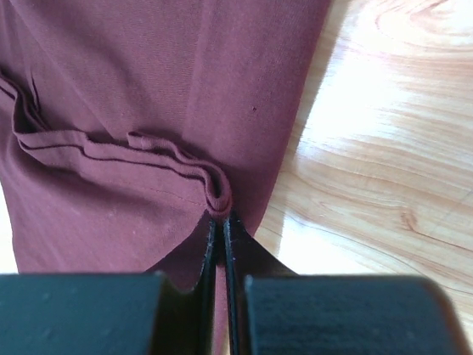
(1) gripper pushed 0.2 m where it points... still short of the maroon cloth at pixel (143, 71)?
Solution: nope
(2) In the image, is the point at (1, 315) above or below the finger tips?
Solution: below
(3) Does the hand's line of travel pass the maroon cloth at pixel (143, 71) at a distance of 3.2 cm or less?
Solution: nope
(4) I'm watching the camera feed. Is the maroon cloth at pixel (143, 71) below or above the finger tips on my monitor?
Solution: above
